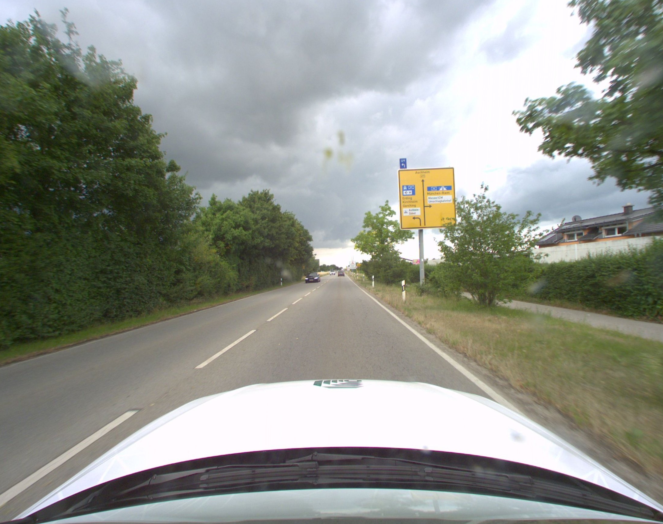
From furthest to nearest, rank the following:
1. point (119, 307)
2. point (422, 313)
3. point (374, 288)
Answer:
point (374, 288)
point (119, 307)
point (422, 313)

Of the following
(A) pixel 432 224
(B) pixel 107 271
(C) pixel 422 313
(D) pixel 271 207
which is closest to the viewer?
(C) pixel 422 313

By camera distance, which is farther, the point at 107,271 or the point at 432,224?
the point at 432,224

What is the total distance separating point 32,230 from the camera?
7.57 m

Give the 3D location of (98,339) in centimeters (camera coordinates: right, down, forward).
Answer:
(-638, 211, 806)

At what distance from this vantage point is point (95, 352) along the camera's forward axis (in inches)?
258

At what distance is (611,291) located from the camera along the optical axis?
9.98 meters

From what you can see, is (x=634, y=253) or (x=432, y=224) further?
(x=432, y=224)

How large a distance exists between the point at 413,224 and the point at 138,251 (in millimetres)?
13844

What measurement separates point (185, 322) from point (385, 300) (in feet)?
28.0

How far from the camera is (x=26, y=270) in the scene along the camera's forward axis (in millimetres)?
7358

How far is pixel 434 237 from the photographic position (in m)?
11.1

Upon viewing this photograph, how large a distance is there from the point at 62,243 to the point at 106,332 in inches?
109

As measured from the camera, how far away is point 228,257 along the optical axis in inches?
834

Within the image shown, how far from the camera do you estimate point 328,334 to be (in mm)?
7024

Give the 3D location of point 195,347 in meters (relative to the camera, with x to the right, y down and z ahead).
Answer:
(-2.92, 1.82, 6.31)

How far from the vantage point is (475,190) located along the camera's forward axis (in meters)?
8.18

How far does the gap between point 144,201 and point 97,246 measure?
2038 millimetres

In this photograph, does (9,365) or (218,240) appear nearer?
(9,365)

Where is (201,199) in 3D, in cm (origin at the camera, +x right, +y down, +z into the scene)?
(-609, -285, 1385)

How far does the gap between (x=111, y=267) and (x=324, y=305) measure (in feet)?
25.9

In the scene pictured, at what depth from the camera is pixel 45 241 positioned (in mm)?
7871

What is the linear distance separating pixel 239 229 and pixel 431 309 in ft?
54.7
